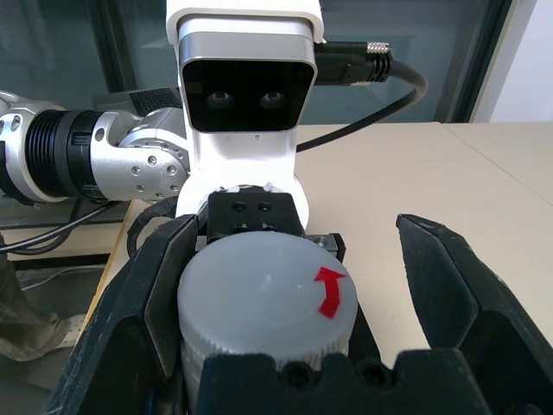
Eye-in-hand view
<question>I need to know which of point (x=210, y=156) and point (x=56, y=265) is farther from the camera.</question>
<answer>point (x=56, y=265)</answer>
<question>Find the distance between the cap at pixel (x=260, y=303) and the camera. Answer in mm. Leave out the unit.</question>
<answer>93</answer>
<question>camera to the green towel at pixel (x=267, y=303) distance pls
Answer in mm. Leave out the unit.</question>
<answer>not in view</answer>
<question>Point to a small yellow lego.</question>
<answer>not in frame</answer>
